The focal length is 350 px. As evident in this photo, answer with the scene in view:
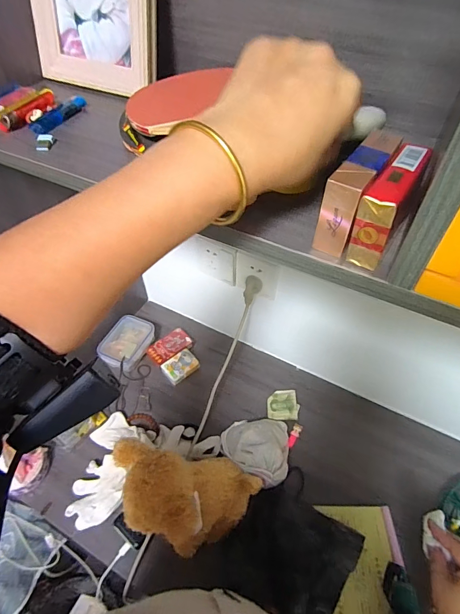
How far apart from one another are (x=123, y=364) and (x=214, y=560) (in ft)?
1.370

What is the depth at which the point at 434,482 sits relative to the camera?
2.269 ft

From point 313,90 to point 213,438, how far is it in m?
0.664

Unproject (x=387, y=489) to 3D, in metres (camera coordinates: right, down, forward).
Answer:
(0.306, 0.353, 0.686)

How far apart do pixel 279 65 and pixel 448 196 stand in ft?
0.390

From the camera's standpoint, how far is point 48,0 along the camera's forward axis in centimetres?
43.8

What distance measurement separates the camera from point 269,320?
86.6 centimetres

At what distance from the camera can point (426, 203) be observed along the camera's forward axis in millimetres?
193

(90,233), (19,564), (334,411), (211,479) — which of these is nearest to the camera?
(90,233)

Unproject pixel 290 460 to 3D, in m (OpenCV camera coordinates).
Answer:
(0.121, 0.307, 0.710)

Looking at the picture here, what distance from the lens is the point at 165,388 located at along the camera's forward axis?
81.6 cm

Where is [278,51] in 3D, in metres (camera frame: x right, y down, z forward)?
(0.028, -0.147, 0.203)

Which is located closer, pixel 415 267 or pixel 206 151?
pixel 206 151

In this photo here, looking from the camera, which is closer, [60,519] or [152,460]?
[152,460]

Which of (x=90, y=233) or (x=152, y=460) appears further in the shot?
(x=152, y=460)

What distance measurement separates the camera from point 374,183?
0.724ft

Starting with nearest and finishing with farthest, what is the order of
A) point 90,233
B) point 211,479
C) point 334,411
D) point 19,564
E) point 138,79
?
point 90,233 → point 138,79 → point 211,479 → point 334,411 → point 19,564

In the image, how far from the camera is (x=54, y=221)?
0.188m

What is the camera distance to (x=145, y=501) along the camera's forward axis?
0.497 m

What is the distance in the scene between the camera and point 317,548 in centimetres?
58.1

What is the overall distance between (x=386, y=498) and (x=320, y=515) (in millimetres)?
157

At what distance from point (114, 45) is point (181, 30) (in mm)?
85

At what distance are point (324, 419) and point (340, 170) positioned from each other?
2.145 feet
